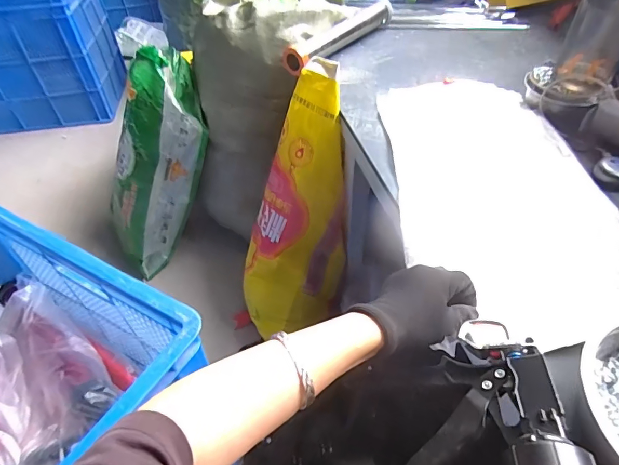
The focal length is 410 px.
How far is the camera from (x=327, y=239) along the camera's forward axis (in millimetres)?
920

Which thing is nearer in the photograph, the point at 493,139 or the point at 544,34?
the point at 493,139

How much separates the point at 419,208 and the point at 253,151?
0.569 m

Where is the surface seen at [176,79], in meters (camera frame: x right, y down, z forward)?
(-0.322, -0.372, 0.998)

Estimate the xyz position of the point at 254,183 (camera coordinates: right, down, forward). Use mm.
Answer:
(-145, -129, 1082)

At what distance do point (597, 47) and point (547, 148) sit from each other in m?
0.162

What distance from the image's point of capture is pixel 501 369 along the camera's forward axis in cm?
36.1

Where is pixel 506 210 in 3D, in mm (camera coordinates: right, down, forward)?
(297, -33, 608)

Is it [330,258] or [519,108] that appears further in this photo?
[330,258]

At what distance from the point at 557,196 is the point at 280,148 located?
1.750 ft

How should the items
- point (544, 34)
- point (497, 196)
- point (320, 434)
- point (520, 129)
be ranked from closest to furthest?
point (497, 196) → point (520, 129) → point (320, 434) → point (544, 34)

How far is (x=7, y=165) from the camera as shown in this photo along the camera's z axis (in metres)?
1.609

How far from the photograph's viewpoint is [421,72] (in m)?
0.879

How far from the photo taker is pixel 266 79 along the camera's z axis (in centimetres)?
93.4

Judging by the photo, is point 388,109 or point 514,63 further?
point 514,63

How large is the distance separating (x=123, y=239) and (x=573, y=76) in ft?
3.926

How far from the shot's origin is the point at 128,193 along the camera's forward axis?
45.82 inches

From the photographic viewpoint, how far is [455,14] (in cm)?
106.8

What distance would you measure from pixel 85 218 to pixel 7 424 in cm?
97.1

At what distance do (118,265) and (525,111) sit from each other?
1195 mm

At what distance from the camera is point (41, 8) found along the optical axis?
1.440 metres

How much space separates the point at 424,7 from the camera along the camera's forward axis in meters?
1.118

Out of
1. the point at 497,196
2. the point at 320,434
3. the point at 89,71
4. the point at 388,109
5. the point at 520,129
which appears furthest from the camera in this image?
the point at 89,71
